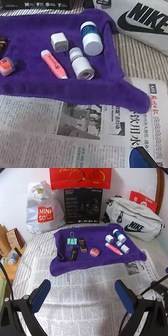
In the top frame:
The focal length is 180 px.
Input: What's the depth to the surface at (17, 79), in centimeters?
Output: Estimated at 24.7 centimeters.
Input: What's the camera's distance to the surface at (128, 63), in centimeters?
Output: About 34.0 centimeters.
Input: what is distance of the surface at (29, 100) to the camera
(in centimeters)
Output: The camera is 26.9 centimeters from the surface at (29, 100).
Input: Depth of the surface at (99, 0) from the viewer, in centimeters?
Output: Somewhere near 36.5 centimeters.
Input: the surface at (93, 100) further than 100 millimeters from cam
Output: Yep.
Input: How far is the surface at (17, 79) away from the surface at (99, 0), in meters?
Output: Best guess: 0.258 meters.
